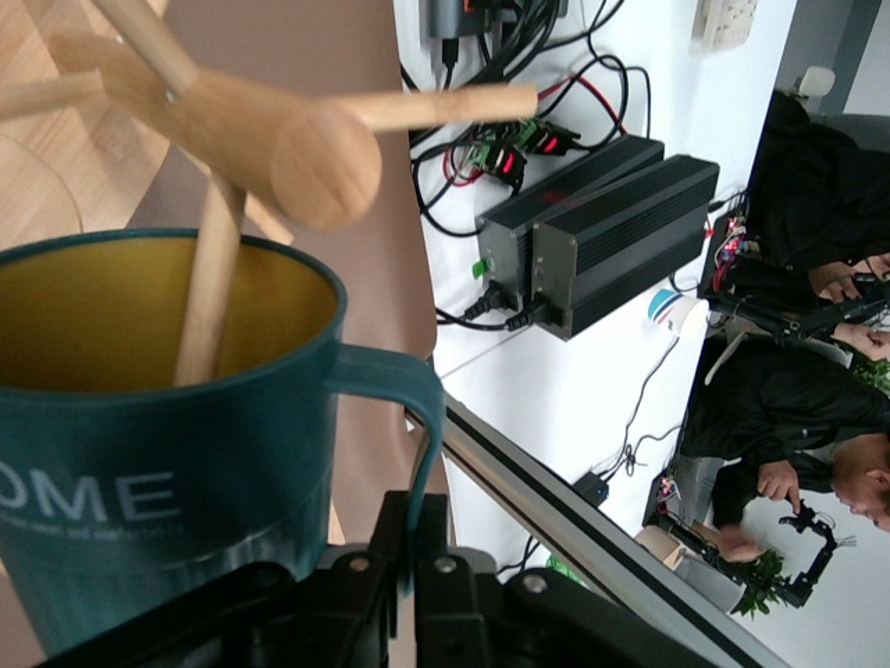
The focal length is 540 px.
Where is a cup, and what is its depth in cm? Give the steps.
Pixel: (677, 312)
Opposite edges: (650, 306), (705, 322)
Span in pixels = sqrt((705 - 650)^2 + (322 - 306)^2) = 57 px
Actual span: about 8.8 cm
Depth = focal length * actual span / span in pixels = 540 * 8.8 / 57 = 83.4 cm
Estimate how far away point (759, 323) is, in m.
0.96
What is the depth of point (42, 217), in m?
0.31
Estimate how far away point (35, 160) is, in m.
0.30
